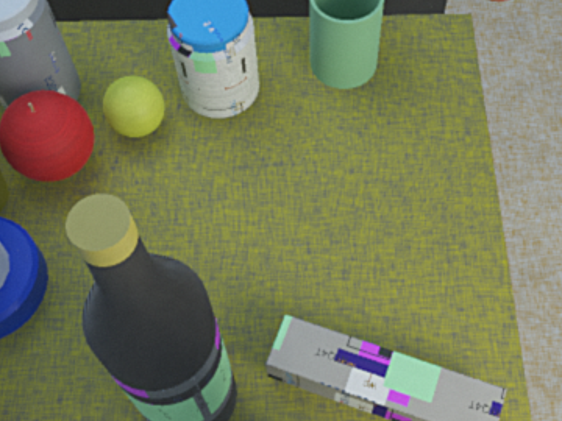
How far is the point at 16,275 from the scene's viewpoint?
0.643 metres

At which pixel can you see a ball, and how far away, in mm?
[133, 106], 702 mm

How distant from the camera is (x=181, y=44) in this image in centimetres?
67.2

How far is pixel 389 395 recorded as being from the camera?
0.581 meters

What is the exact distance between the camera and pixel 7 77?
691 mm

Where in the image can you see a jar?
(214, 50)

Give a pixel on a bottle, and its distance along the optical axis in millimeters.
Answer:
(152, 325), 421 millimeters
